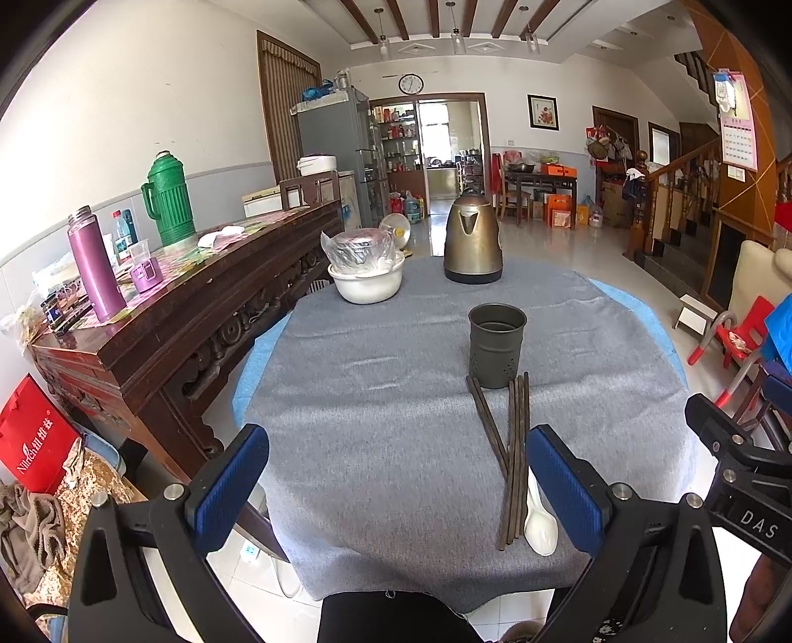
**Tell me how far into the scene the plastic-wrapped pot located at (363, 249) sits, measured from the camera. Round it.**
~0.62 m

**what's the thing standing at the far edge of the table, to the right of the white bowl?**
a gold and black kettle

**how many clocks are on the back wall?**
just one

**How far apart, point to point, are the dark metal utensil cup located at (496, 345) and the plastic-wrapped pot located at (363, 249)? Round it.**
~0.37 m

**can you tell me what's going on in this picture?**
two gripper arms reach over a cloth-covered table with chopsticks, a spoon and a few containers on it, in a home with a carved wooden sideboard, a fridge and a staircase.

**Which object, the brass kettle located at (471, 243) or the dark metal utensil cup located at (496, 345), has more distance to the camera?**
The brass kettle

